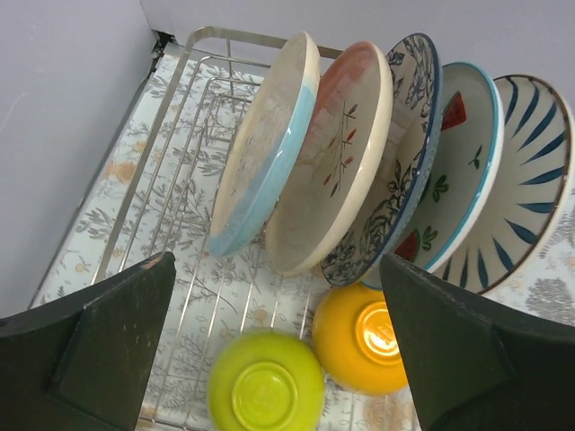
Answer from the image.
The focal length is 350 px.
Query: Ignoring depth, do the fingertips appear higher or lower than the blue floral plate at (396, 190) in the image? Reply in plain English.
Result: The fingertips are lower in the image.
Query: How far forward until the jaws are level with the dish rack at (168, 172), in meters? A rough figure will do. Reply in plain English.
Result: The axial distance from the jaws to the dish rack at (168, 172) is 0.24 m.
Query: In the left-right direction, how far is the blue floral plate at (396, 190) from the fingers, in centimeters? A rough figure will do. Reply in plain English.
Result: The left/right displacement of the blue floral plate at (396, 190) relative to the tool tip is 9 cm to the right.
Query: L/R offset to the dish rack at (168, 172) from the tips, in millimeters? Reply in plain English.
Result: With respect to the gripper tips, the lateral displacement of the dish rack at (168, 172) is 138 mm to the left.
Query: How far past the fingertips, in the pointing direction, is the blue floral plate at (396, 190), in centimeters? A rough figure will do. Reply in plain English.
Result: Projected onto the approach axis, the distance from the fingertips to the blue floral plate at (396, 190) comes to 10 cm.
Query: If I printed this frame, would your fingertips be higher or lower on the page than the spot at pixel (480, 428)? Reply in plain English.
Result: In the frame, the fingertips appear higher than the spot at pixel (480, 428).
